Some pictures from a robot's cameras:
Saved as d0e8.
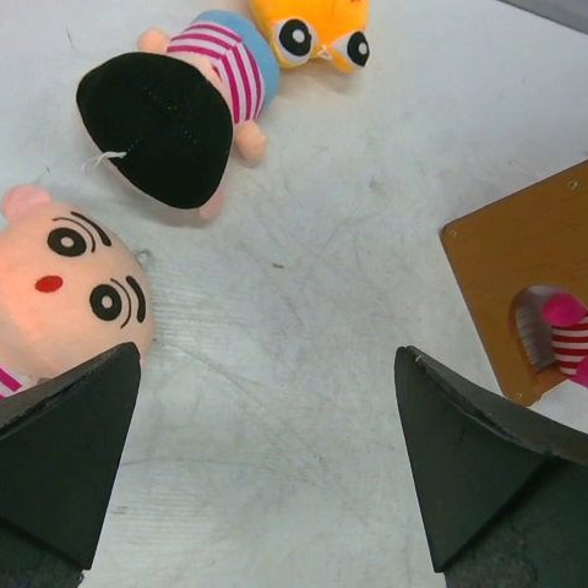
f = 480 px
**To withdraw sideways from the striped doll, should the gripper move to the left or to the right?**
left

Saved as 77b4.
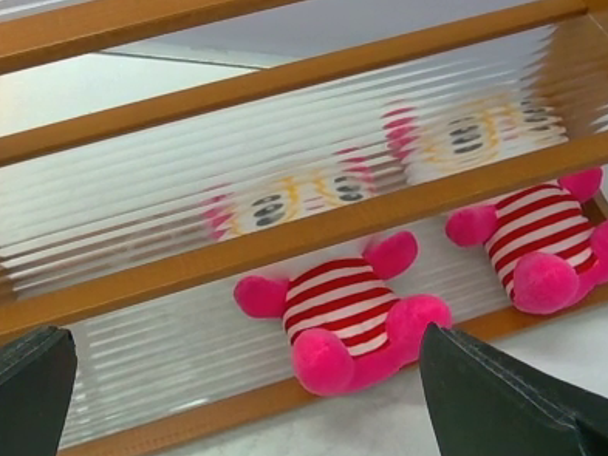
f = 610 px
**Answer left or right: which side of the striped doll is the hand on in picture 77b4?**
left

